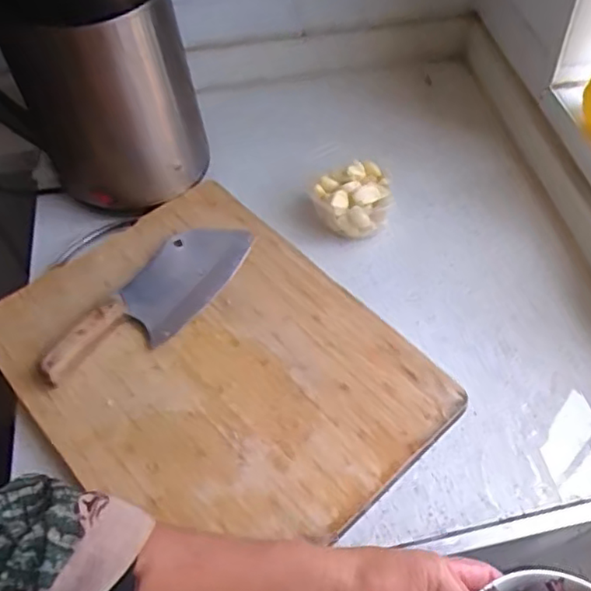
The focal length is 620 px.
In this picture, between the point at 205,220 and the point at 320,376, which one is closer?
the point at 320,376

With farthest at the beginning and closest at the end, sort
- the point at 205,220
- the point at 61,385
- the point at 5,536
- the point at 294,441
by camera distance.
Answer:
1. the point at 205,220
2. the point at 61,385
3. the point at 294,441
4. the point at 5,536

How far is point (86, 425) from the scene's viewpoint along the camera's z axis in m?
0.55

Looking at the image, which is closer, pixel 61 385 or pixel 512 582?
pixel 512 582

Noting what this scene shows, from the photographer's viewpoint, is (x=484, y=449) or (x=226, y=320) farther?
(x=226, y=320)

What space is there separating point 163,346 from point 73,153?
221mm

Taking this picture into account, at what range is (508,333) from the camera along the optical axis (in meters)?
0.59

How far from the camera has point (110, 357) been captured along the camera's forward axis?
1.937 feet

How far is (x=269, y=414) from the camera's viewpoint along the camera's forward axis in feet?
1.76

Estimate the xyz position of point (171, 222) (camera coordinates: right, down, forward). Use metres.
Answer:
(-0.132, -0.078, 0.689)

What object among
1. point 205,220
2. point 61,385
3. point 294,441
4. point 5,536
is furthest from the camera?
point 205,220

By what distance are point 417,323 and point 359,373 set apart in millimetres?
86

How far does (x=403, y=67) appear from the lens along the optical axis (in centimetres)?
86.7

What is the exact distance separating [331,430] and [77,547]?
9.83 inches

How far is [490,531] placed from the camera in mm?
489

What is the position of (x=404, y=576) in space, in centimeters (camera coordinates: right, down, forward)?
(5.9, 15.0, 32.5)

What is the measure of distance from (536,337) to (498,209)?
184mm

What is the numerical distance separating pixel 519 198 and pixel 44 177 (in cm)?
55.1

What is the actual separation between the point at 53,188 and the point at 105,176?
118mm

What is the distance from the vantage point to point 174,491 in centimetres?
51.1

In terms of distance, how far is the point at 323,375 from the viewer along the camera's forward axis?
0.56 metres

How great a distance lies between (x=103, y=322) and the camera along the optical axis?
0.59 metres

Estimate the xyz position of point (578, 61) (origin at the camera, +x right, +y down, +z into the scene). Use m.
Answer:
(0.318, -0.263, 0.674)
